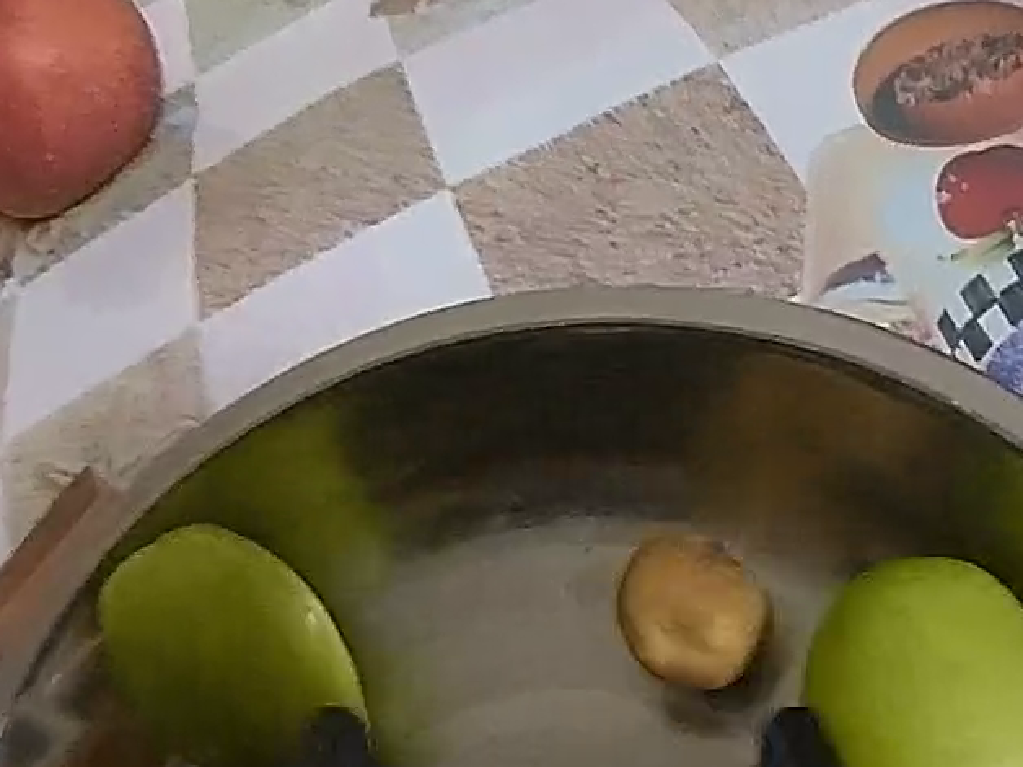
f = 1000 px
To be centred horizontally in the shot, must the small tan fruit at (691, 611) move to the right or to the left? Left.
To get to the steel bowl at (465, 471), must the small tan fruit at (691, 611) move right or left in the picture? Left.
Hey, quick question: would the small tan fruit at (691, 611) be too wide for the gripper if the fingers open to 5 centimetres? True or false? False.
Compared to the steel bowl at (465, 471), which way vertically is the small tan fruit at (691, 611) in the image, down or up? Down.
